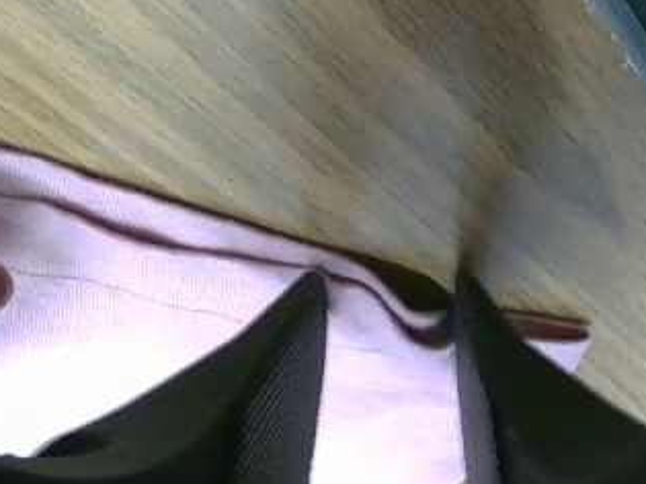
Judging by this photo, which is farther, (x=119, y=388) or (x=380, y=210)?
(x=119, y=388)

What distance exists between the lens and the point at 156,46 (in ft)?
0.375

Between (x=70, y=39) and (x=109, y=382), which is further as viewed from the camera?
(x=109, y=382)

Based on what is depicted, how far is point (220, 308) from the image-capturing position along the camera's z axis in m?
0.162

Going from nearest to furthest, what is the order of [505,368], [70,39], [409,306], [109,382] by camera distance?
[505,368], [70,39], [409,306], [109,382]

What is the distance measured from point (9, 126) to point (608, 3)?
0.093 meters

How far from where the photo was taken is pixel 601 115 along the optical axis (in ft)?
0.367

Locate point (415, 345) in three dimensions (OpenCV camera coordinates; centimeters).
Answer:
(1.9, 2.1, 16.1)

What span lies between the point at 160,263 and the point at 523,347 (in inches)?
2.93

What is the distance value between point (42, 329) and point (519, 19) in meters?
0.116

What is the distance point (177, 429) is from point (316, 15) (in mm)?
56

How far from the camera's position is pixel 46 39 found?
0.382 feet

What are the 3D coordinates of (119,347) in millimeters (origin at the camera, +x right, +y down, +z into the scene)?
(-42, 22, 177)

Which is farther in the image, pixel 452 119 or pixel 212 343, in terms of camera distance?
pixel 212 343

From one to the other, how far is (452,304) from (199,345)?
0.055 m

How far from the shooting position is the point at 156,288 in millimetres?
158

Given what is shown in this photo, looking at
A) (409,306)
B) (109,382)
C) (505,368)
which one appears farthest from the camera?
(109,382)

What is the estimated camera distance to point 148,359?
0.181m

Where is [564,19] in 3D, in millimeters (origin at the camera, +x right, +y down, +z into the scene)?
(31, -29, 100)

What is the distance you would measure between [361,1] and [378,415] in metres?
0.113

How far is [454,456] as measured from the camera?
0.203m

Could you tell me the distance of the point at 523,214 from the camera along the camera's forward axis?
0.131 meters

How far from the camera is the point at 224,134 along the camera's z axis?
126mm
